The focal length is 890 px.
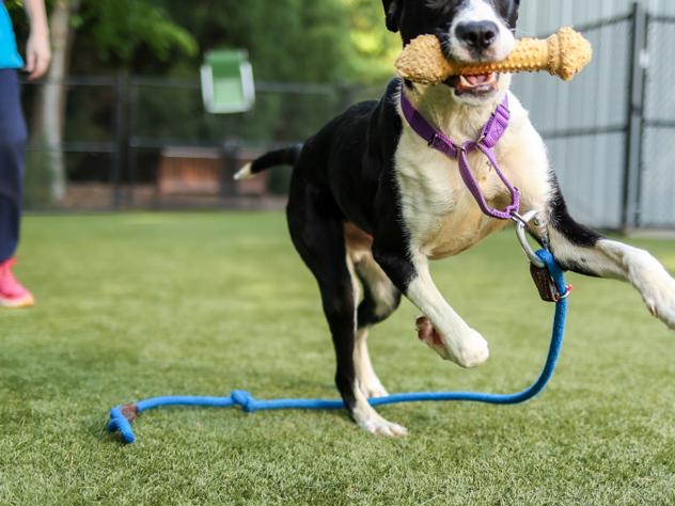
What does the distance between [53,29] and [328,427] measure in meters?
13.9

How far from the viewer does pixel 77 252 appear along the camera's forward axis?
290 inches

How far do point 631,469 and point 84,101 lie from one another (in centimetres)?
1800

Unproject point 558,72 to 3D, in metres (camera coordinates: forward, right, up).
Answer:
(2.09, 0.52, 0.42)

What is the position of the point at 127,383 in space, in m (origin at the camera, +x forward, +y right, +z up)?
(2.80, -0.66, -0.41)

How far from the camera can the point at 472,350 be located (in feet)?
6.74

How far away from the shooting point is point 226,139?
59.4ft

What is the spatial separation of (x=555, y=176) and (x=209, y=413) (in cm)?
112

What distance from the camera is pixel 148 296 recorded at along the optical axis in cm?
488

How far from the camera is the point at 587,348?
349 centimetres

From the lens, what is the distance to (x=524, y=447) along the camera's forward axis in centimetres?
214

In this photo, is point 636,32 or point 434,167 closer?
point 434,167

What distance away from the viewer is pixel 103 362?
3108 mm

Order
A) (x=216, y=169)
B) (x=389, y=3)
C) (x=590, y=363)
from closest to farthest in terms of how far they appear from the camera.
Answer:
(x=389, y=3)
(x=590, y=363)
(x=216, y=169)

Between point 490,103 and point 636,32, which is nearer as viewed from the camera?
point 490,103

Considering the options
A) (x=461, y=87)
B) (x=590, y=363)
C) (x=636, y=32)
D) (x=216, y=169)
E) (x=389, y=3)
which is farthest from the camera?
(x=216, y=169)

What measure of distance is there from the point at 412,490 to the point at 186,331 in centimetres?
217

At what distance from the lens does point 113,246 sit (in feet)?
26.5

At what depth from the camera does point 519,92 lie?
12.3 meters

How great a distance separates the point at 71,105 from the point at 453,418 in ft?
57.0

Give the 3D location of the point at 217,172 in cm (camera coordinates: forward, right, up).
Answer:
(1630, -221, 148)

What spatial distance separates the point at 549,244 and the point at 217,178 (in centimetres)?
1440

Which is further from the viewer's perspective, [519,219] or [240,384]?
[240,384]
